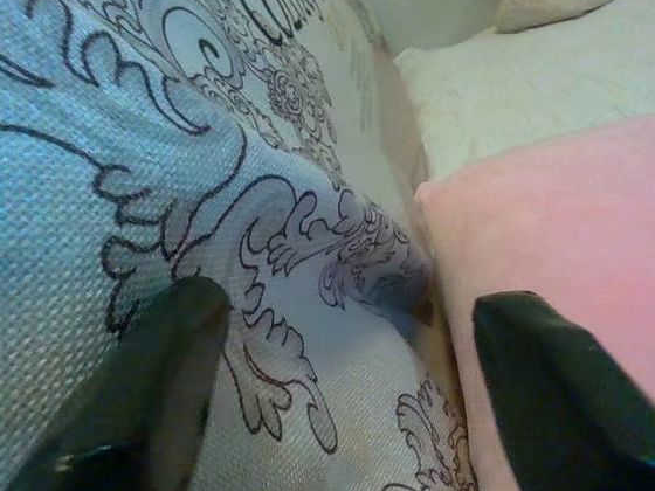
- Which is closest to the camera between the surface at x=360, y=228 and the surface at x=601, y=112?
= surface at x=360, y=228
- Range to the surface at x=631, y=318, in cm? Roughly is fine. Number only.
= 20
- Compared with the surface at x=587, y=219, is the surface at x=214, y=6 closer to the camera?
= Yes.
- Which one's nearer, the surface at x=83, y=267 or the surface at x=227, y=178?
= surface at x=83, y=267
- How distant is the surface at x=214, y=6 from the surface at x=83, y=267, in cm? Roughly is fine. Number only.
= 15
